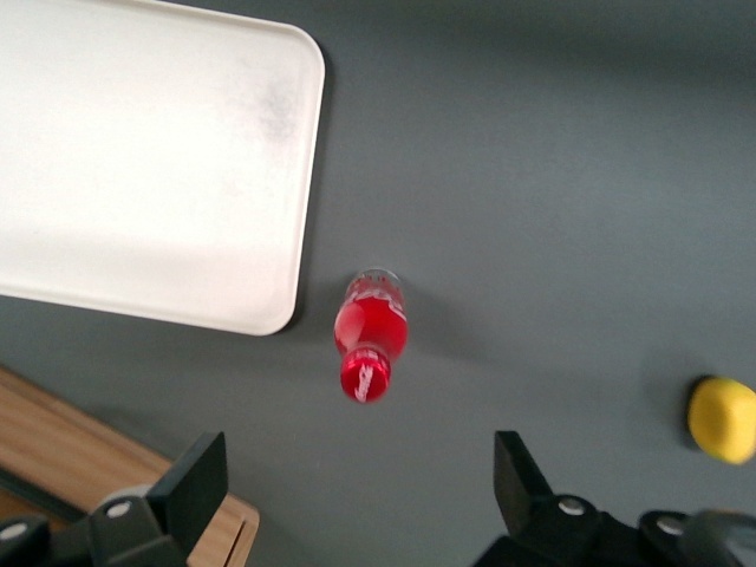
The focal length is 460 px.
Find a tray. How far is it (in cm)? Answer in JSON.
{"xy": [158, 121], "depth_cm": 38.9}
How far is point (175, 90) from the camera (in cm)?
38.3
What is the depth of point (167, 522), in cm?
10.5
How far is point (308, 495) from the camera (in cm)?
47.5
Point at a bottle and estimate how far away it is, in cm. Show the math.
Location: (371, 319)
Edges: (334, 335), (406, 335)
Size in pixels = 406 - 334 = 72 px
True size ≈ 4.9 cm
Depth = focal length × true size / size in pixels = 460 × 4.9 / 72 = 31.3 cm
